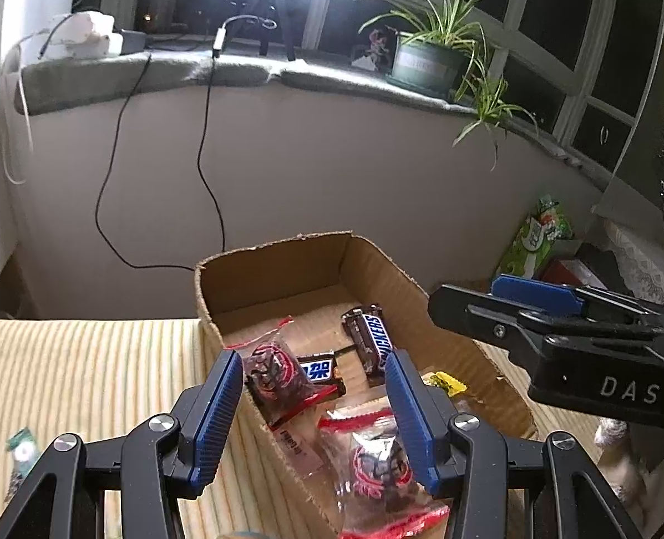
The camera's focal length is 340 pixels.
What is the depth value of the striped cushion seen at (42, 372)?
about 19.2 centimetres

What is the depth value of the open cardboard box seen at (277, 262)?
about 30.5 centimetres

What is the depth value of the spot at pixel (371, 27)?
about 101.6 centimetres

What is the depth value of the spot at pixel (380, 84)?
about 52.0 centimetres

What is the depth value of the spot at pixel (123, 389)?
about 21.3 centimetres

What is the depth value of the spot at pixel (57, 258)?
about 48.3 centimetres

